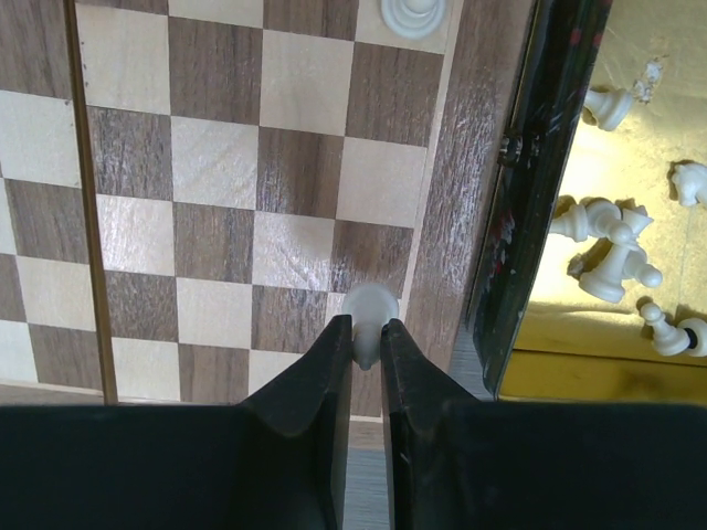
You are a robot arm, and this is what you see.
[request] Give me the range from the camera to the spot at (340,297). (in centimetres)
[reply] 19.3 cm
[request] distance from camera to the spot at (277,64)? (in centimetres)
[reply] 15.9 cm
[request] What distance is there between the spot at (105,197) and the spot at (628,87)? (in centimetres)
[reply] 20.1 cm
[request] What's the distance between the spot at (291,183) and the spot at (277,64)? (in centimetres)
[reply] 4.0 cm
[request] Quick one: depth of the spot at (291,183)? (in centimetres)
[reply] 17.5 cm
